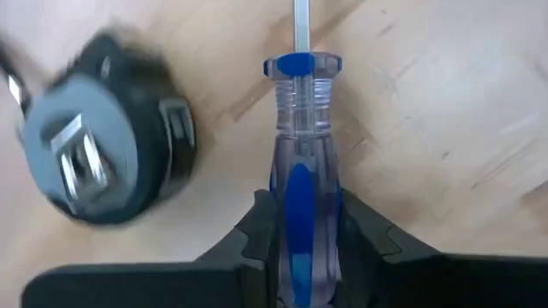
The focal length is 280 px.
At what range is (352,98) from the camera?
0.331ft

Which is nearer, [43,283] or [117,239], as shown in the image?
[43,283]

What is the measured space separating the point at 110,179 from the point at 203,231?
0.045 m

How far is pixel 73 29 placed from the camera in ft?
0.384

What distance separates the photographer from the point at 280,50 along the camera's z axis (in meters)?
0.102

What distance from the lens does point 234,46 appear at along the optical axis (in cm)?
10.6

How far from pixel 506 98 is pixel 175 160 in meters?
0.117

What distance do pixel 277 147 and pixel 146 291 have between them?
0.065 m

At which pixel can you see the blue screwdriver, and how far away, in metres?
(300, 172), 0.090 metres

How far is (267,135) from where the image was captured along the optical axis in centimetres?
11.0

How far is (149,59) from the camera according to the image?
107 mm

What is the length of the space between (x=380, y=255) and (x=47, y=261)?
16.9cm

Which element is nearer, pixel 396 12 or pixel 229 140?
pixel 396 12

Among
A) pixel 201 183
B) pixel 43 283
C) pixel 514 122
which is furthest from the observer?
pixel 201 183

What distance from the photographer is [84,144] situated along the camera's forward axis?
0.096m

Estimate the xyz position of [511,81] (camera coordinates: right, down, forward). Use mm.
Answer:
(78, -24, 90)

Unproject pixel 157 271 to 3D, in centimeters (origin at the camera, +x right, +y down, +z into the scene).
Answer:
(-1.4, 1.5, 3.5)

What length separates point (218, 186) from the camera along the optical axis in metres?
0.119
